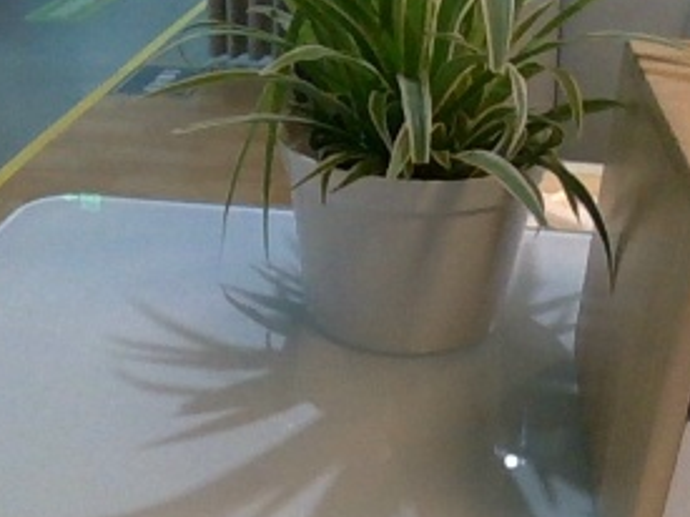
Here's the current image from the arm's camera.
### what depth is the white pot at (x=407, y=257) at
62.4 cm

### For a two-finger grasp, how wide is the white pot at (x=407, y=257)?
13.9 cm

